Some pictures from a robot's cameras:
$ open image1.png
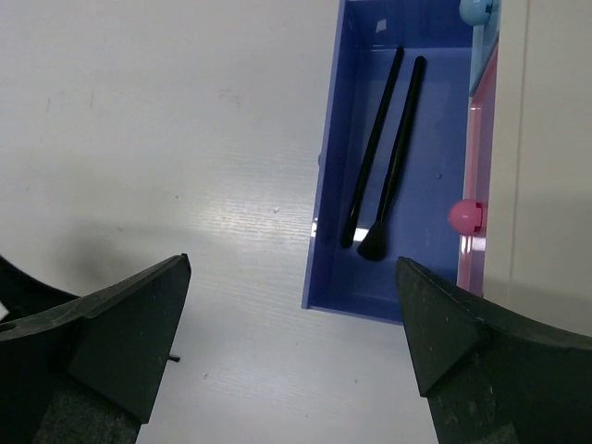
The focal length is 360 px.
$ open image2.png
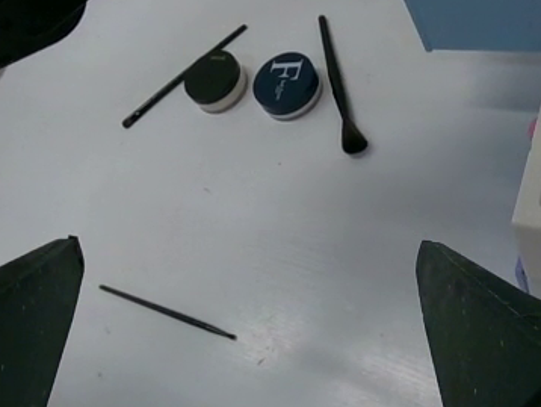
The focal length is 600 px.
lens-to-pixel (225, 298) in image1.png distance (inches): 14
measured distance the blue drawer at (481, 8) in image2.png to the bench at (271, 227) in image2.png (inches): 10
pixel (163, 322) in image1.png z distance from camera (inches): 5
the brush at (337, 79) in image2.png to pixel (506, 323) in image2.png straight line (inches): 19
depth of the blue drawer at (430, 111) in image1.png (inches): 12
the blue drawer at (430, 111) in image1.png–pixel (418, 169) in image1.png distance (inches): 2
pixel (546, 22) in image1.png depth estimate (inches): 6
